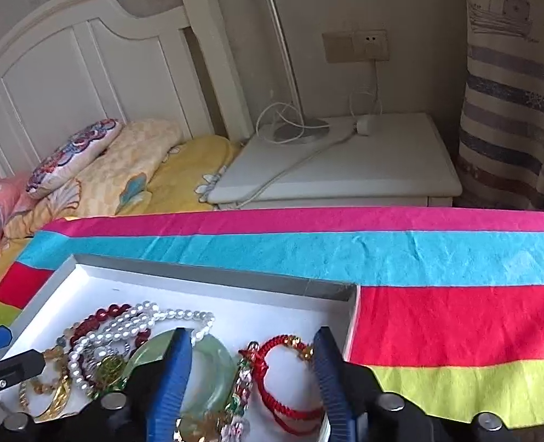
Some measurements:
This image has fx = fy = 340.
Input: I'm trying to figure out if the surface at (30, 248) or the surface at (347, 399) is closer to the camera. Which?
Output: surface at (347, 399)
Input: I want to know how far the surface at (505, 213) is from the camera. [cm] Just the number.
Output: 26.4
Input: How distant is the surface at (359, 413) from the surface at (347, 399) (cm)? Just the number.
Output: 0.6
